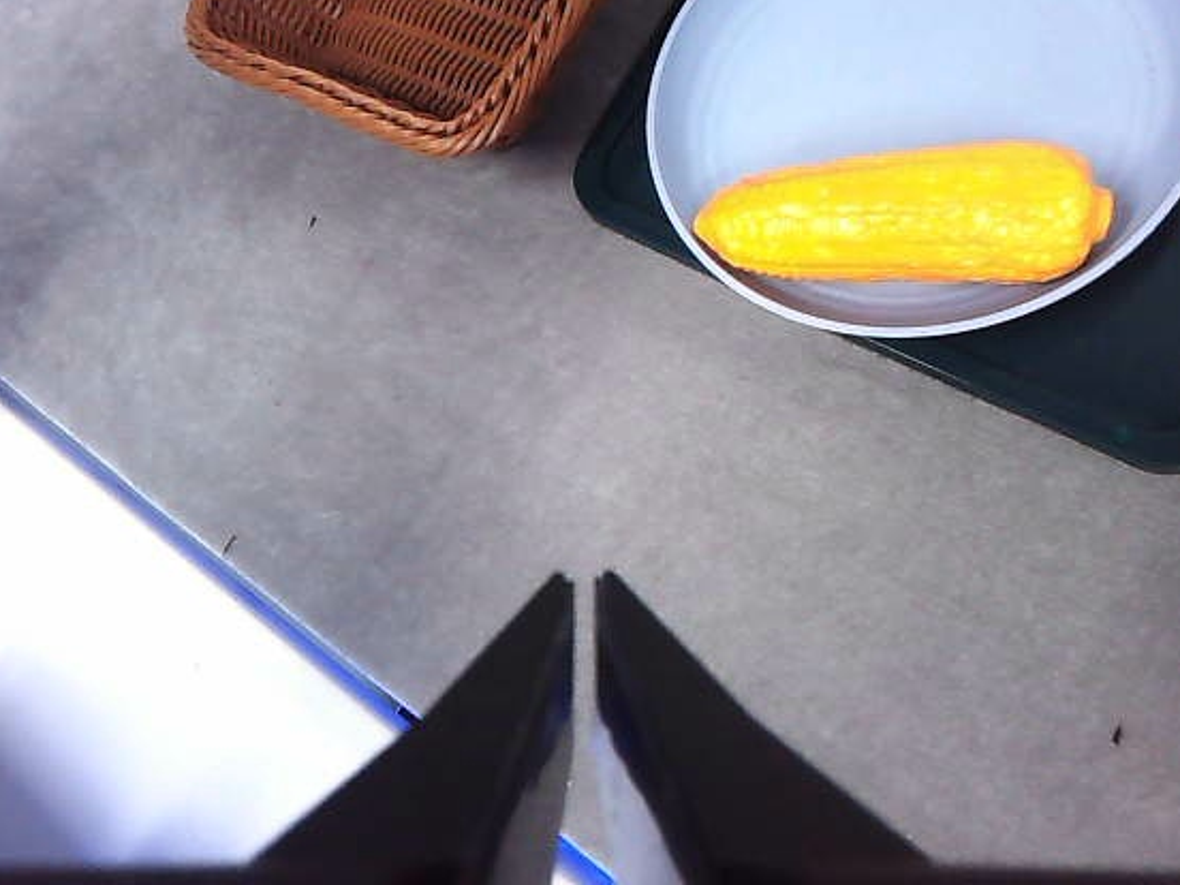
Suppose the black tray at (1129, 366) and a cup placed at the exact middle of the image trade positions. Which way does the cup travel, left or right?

Right.

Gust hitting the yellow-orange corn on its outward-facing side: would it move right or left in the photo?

Left.

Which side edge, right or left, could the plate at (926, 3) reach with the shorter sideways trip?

Right.

